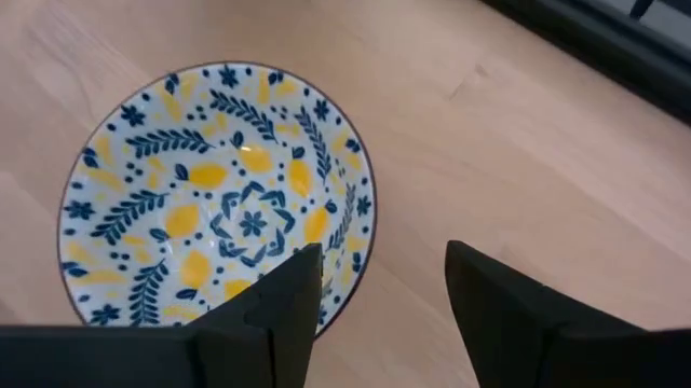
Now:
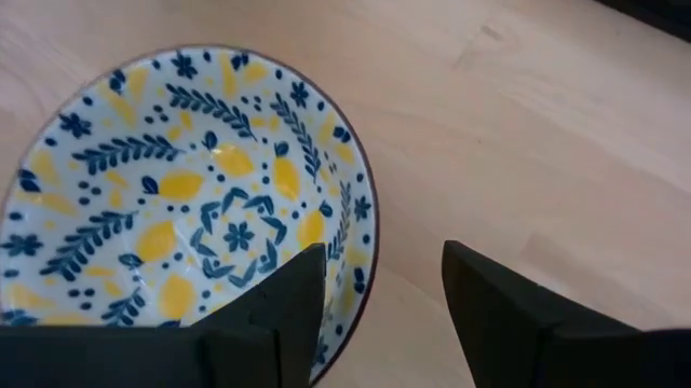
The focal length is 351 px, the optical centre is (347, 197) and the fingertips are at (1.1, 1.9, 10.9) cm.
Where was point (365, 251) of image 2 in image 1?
[363, 239]
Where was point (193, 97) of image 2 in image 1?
[230, 102]
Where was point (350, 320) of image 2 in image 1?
[346, 293]
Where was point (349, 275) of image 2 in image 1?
[348, 258]
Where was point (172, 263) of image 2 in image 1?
[193, 241]
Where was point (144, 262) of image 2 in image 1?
[170, 237]
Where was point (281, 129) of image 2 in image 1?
[300, 136]
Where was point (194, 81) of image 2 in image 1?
[234, 89]
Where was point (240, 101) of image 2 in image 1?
[269, 110]
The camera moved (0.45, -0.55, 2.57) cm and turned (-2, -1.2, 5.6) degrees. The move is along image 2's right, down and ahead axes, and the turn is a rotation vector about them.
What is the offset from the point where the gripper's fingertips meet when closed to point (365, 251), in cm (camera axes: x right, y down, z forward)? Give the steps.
In image 1: (363, 239)
Lens distortion: small
Without the rotation = (363, 239) rotated by (2, 1.2, -5.6) degrees = (374, 225)
Shift in y = 225 − 251 = -26 px
Pixels from centre = 225 − 197 = 28 px
Depth = (focal length × move down − pixels from centre × move ahead) / shift = (351 × (-0.55) − 28 × 2.57) / (-26) = (-193.05 − 71.96) / (-26) = -265.01 / (-26) = 10.2 cm
Right of the camera = (x − centre x) × depth / focal length = (365 − 347) × 10.2 / 351 = 0.5 cm
Down from the camera = (y − centre y) × depth / focal length = (251 − 197) × 10.2 / 351 = 1.6 cm
Offset = (right, down, depth) − fingertips = (0.5, 1.6, 10.2) − (1.1, 1.9, 10.9) = (-0.6, -0.3, -0.7) cm
If I closed now, would that point be between the fingertips? yes
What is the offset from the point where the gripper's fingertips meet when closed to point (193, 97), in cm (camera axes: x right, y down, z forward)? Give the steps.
In image 1: (230, 102)
Lens distortion: small
Without the rotation = (230, 102) rotated by (2, 1.2, -5.6) degrees = (228, 101)
Shift in x = 228 − 193 = 35 px
Pixels from centre = 228 − 347 = -119 px
Depth = (focal length × move right − pixels from centre × move ahead) / shift = (351 × 0.45 − (-119) × 2.57) / 35 = (157.95 − (-305.83)) / 35 = 463.78 / 35 = 13.3 cm
Right of the camera = (x − centre x) × depth / focal length = (193 − 347) × 13.3 / 351 = -5.8 cm
Down from the camera = (y − centre y) × depth / focal length = (97 − 197) × 13.3 / 351 = -3.8 cm
Offset = (right, down, depth) − fingertips = (-5.8, -3.8, 13.3) − (1.1, 1.9, 10.9) = (-6.9, -5.7, 2.4) cm
If I closed now, would that point be between the fingertips? no
